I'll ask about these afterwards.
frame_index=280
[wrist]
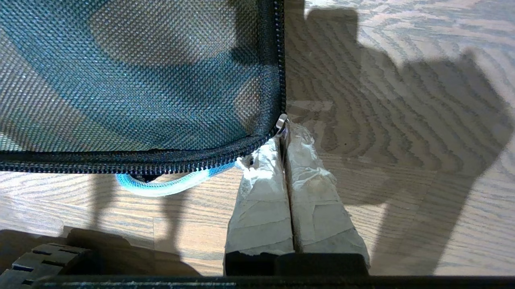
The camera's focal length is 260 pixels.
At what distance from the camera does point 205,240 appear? 36.3 centimetres
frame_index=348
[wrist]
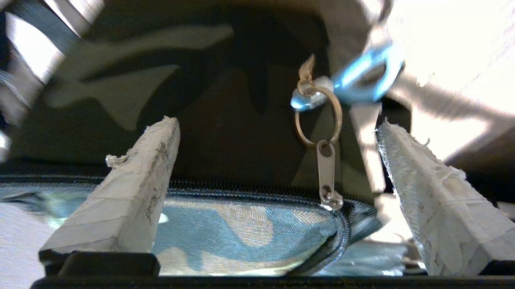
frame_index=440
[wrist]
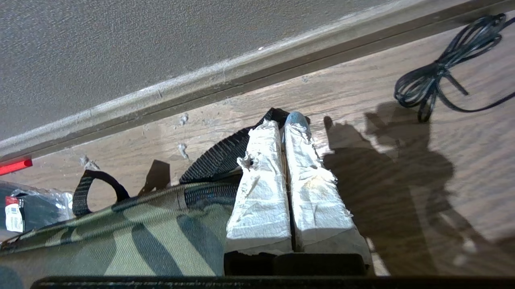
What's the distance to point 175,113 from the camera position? 39.0 centimetres
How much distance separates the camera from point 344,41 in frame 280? 25.4 centimetres
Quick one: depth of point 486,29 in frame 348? 22.6 centimetres
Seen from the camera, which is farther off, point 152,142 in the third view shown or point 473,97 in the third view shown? point 152,142 in the third view shown
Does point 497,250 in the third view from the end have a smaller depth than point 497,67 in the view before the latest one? nope
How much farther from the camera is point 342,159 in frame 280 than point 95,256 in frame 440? 10.9 centimetres
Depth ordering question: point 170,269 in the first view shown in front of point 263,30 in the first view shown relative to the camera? nope
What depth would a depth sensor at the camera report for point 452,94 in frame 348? 28.5 centimetres
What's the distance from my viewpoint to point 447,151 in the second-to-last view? 36.2 centimetres
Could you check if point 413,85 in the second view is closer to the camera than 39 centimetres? yep
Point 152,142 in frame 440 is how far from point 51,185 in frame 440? 24.1 centimetres
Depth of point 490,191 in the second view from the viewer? 34.5 centimetres
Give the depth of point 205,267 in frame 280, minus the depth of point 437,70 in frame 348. 12.2 centimetres
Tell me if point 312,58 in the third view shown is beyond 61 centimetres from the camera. nope
